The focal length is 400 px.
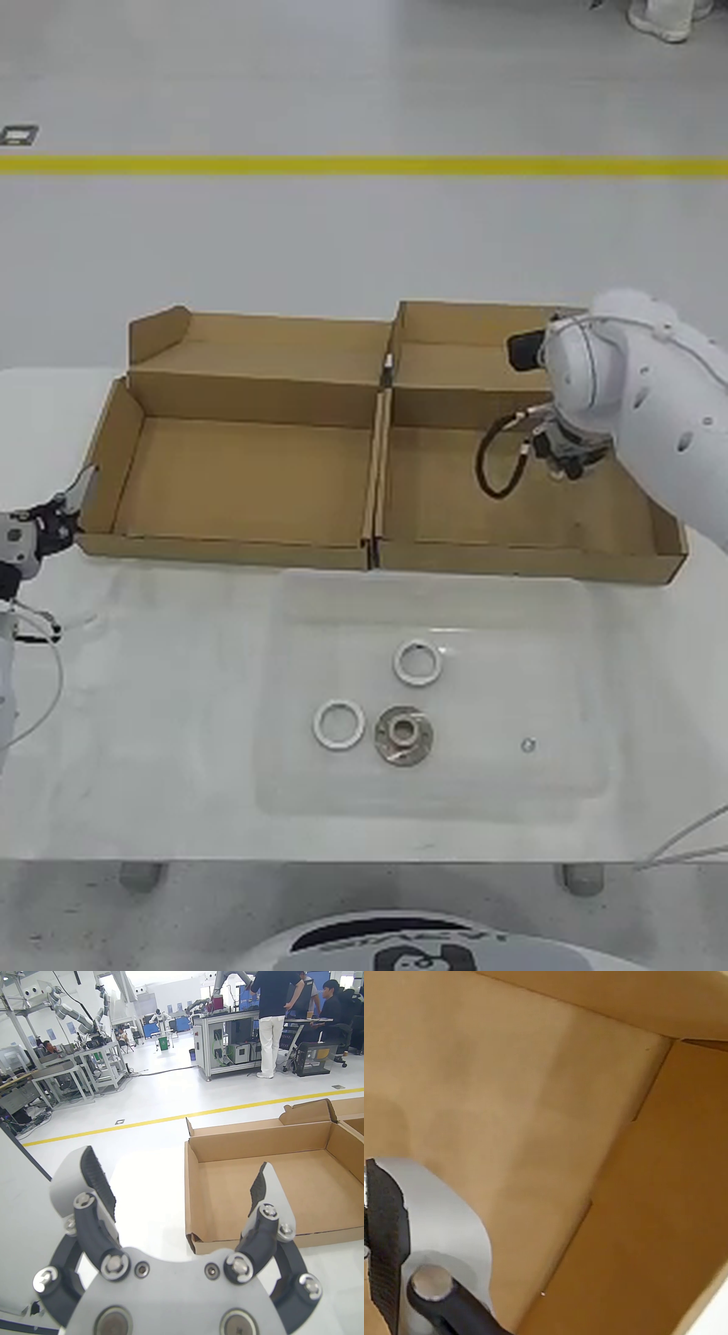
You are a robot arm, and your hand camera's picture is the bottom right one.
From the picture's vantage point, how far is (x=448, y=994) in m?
0.14

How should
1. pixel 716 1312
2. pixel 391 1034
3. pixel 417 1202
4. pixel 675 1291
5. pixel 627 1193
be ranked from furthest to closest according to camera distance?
pixel 716 1312
pixel 627 1193
pixel 675 1291
pixel 391 1034
pixel 417 1202

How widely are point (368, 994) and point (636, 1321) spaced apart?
0.15m

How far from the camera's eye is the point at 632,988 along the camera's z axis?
12.4cm

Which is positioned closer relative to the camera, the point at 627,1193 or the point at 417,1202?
the point at 417,1202

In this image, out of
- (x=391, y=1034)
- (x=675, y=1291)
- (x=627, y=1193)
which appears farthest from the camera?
(x=627, y=1193)

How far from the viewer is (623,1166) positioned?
7.43 inches

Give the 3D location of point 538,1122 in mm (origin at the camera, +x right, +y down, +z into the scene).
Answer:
(-5, -12, 173)

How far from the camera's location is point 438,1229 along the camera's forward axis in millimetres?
96

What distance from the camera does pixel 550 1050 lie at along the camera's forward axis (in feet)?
0.53

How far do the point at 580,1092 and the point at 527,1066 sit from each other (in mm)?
26

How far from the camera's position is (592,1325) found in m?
0.18

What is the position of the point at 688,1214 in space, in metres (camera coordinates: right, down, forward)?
(0.047, 0.022, 0.161)

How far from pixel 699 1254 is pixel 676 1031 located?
0.08 meters

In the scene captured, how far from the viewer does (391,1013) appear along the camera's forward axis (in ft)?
0.43

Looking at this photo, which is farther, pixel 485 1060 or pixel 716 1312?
pixel 716 1312

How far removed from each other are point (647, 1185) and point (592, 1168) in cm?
2.6

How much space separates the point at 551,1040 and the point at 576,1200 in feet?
0.24

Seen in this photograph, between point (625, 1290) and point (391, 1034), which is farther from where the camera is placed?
point (625, 1290)

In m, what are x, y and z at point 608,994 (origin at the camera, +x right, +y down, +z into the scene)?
(0.017, -0.047, 0.136)

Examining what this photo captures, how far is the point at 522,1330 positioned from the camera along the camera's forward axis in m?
0.22

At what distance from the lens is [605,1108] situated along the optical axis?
0.602ft

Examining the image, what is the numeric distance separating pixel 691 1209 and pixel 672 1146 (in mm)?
25
